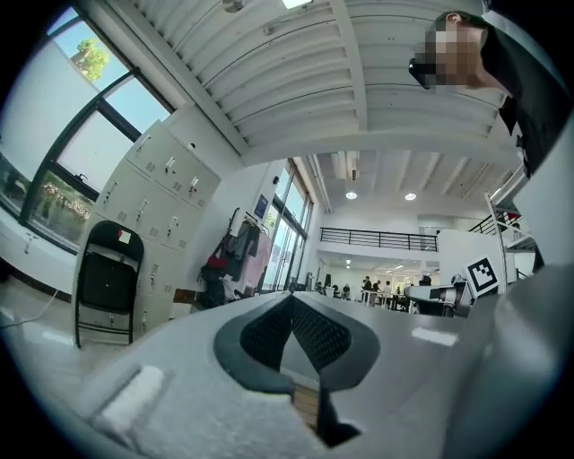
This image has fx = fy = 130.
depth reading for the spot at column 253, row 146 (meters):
2.11
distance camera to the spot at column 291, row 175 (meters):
4.61
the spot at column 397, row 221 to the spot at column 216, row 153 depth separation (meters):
4.20
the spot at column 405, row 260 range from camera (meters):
5.19
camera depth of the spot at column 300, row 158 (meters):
4.44
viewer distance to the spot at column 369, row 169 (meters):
5.63
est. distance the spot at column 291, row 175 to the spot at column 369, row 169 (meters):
3.93
